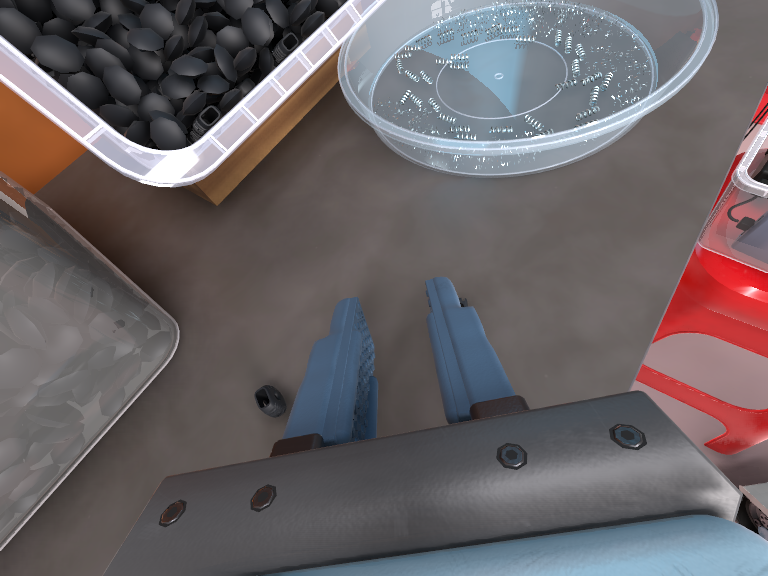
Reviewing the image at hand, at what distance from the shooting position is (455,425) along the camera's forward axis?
0.063 meters

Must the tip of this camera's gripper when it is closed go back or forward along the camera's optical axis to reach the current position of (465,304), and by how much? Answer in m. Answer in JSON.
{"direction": "forward", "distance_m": 0.039}

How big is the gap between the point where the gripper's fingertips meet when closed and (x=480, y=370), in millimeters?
69

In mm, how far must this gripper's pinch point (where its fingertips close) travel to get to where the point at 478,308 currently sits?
63

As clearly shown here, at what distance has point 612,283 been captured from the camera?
0.185 meters

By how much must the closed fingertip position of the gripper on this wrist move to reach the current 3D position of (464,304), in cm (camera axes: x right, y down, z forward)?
(3.9, -0.3, 3.9)

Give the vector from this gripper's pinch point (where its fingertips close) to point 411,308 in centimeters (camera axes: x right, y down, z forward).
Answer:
(1.0, 0.0, 5.0)

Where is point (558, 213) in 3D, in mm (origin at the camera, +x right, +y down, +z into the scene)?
(108, -46, 212)

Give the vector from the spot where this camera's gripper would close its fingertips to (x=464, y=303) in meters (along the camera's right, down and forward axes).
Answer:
(0.039, -0.003, 0.039)

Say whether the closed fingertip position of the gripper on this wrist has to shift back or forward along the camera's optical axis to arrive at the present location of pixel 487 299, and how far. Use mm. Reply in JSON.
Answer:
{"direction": "forward", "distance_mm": 43}

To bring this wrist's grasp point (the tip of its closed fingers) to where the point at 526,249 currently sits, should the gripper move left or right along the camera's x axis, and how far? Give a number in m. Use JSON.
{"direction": "right", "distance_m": 0.079}

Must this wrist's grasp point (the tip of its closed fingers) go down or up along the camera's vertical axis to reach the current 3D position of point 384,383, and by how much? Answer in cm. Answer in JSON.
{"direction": "down", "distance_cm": 4.0}

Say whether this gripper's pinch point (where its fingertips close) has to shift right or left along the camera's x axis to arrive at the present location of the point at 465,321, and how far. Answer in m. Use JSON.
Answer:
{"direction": "right", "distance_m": 0.019}

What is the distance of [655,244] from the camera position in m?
0.190

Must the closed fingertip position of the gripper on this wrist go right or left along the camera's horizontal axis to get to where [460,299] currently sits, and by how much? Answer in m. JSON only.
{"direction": "right", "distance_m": 0.037}

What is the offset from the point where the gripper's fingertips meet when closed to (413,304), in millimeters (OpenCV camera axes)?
(11, -2, 51)

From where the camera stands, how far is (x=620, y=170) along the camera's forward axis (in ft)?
0.711
